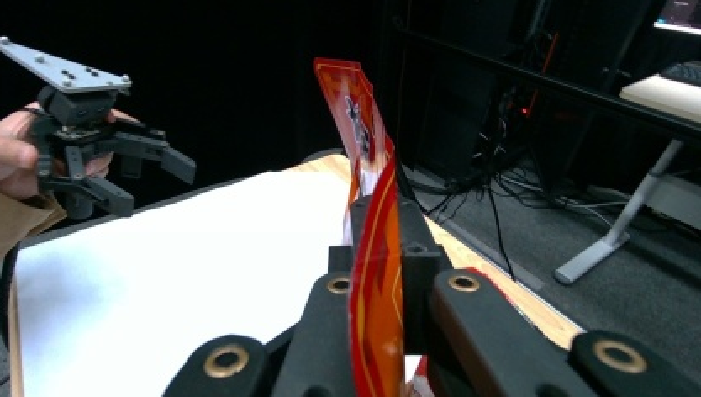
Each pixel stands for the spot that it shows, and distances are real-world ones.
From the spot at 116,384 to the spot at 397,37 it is 1433 millimetres.
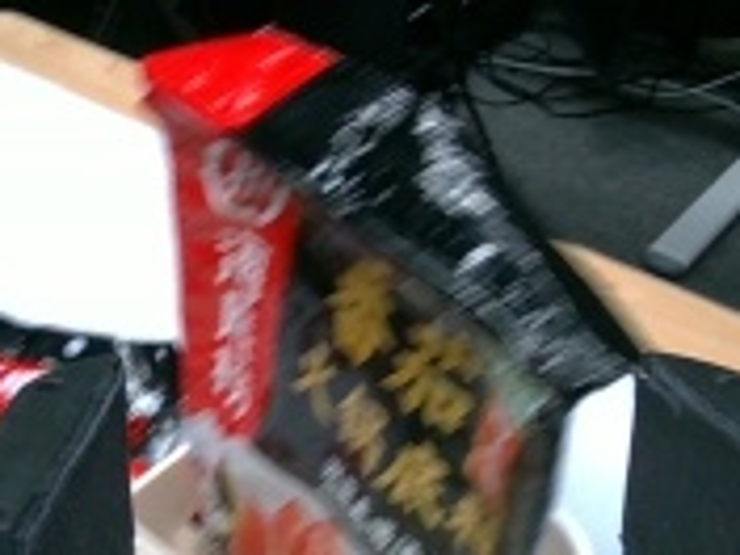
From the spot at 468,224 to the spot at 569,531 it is 119 millimetres.
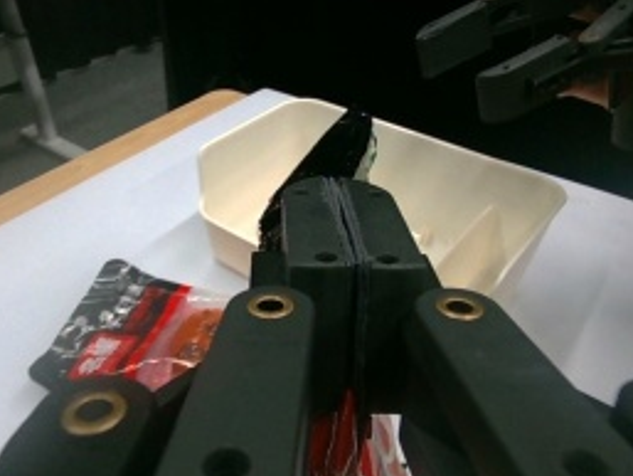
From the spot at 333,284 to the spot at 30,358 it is 335 millimetres.
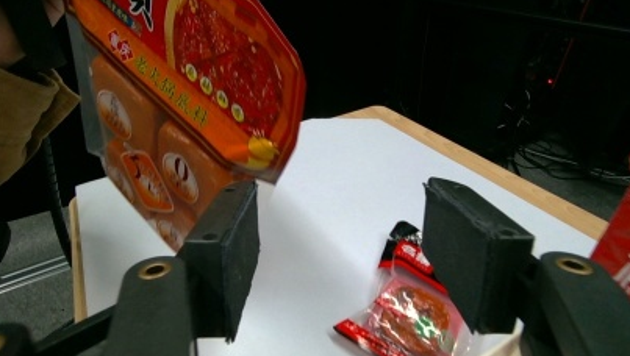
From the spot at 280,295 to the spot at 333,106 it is 1388 millimetres.
